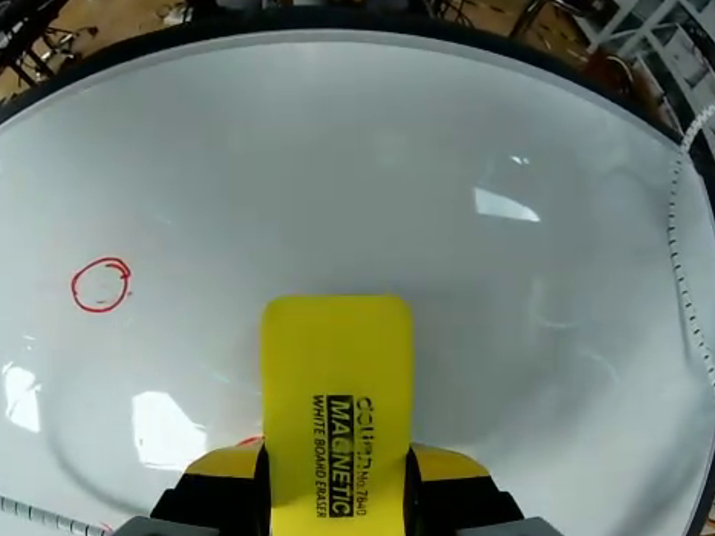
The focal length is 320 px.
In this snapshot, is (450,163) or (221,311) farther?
(450,163)

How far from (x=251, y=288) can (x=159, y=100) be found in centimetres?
13.1

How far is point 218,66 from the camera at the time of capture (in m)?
0.151

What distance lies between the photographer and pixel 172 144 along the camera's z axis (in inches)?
5.44

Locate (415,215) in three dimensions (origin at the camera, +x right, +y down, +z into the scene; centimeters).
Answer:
(2.5, -2.3, 13.9)

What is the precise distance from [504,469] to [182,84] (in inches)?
10.43

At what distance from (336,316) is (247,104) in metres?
0.123

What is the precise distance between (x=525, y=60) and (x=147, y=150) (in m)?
0.250

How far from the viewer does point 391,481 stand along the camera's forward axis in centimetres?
8.2

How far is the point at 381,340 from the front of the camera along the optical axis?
3.61 inches

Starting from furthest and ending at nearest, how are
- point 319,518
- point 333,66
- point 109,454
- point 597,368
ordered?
point 333,66, point 597,368, point 109,454, point 319,518

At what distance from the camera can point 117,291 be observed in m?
0.120

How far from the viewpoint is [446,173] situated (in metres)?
0.145

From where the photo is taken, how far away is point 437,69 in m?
0.161

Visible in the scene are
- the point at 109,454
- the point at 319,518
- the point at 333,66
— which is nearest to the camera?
the point at 319,518

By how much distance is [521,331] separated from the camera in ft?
0.432

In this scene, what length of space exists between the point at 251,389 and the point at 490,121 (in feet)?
0.585

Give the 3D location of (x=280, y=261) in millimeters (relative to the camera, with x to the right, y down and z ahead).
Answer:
(-31, -3, 130)

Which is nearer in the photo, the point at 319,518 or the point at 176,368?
the point at 319,518

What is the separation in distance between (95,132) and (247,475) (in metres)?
0.207

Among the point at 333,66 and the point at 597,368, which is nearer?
the point at 597,368

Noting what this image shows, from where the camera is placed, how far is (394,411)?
87 mm

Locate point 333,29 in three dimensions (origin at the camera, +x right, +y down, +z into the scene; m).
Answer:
(-0.012, -0.152, 0.163)
